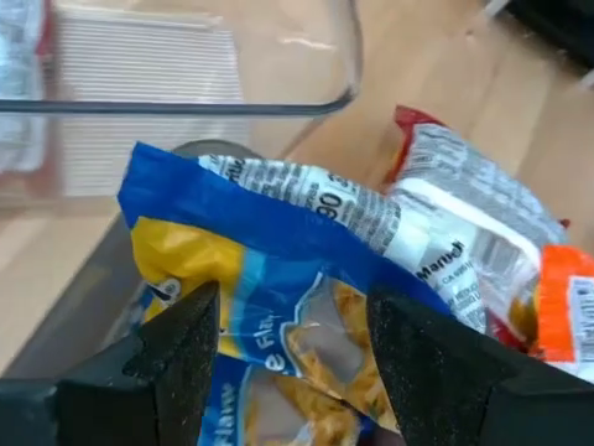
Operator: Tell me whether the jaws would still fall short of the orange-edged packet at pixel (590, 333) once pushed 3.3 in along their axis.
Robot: nope
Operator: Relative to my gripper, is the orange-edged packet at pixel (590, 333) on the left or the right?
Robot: right
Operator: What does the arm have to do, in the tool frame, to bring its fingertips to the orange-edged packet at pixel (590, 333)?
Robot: 5.9 in right, 2.3 in down, 2.5 in forward
